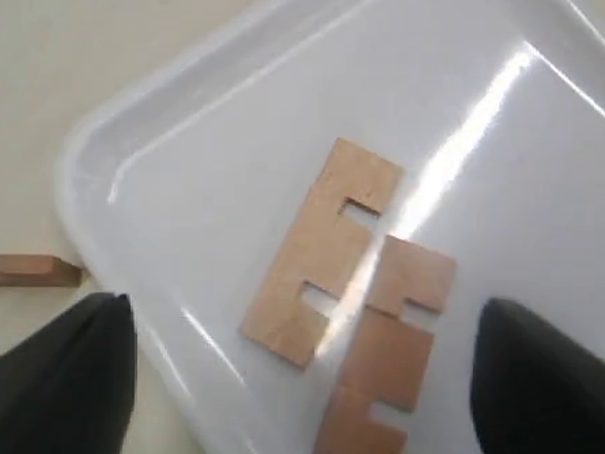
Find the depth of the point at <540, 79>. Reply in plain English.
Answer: The range from the camera to the point at <540, 79> is 237 mm.
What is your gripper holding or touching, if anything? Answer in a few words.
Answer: Nothing
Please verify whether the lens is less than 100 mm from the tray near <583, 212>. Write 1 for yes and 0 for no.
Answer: 0
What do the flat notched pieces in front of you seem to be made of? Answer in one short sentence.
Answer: They seem to be made of wood.
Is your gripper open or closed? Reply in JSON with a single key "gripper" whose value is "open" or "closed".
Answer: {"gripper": "open"}
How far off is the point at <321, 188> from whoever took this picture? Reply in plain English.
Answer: The range from the camera to the point at <321, 188> is 231 mm.
